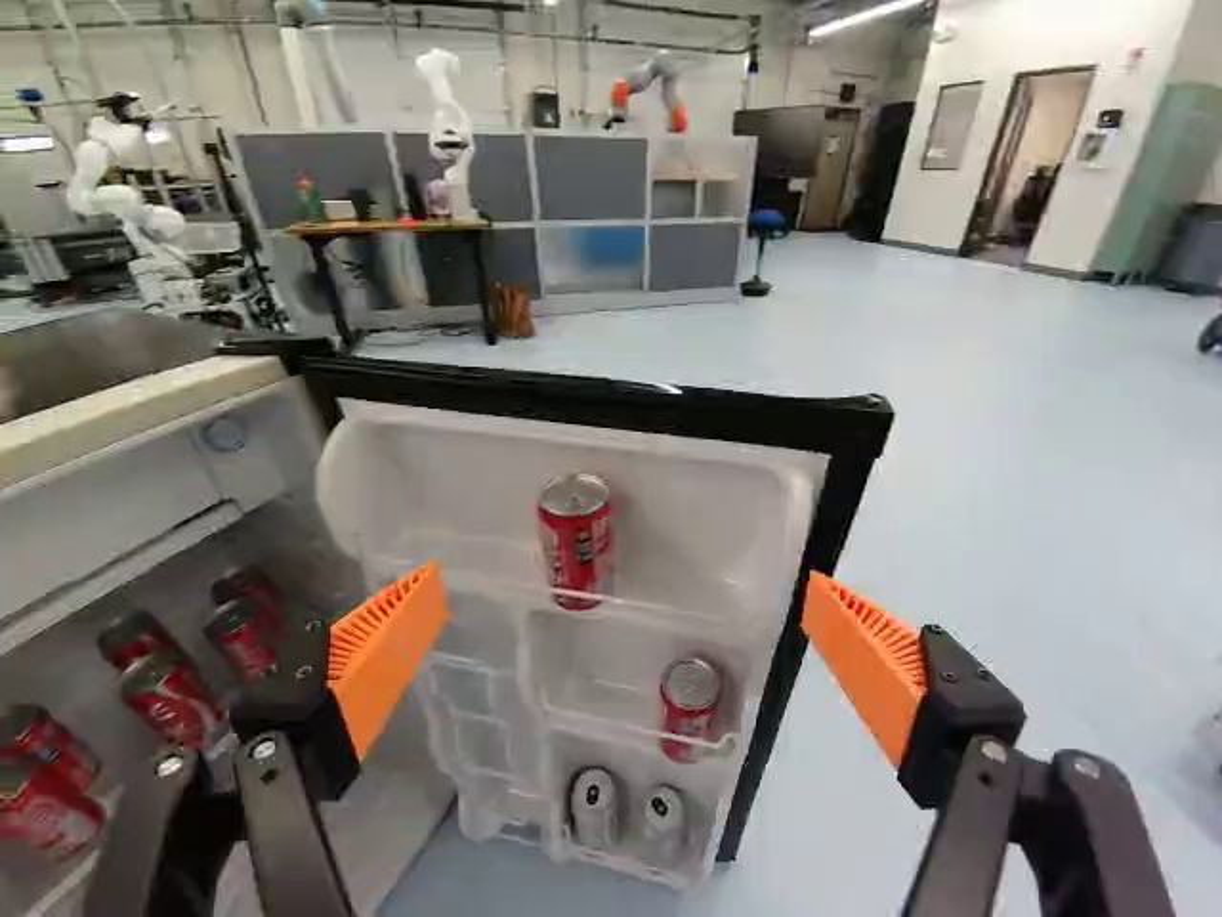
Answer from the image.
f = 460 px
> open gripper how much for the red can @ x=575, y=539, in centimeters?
About 5.2 centimeters across.
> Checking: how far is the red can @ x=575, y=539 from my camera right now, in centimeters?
Approximately 33.8 centimeters.
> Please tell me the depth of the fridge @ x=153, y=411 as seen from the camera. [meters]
Depth: 0.317 meters.
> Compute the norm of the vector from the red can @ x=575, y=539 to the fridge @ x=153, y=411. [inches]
Best guess: 12.3 inches.
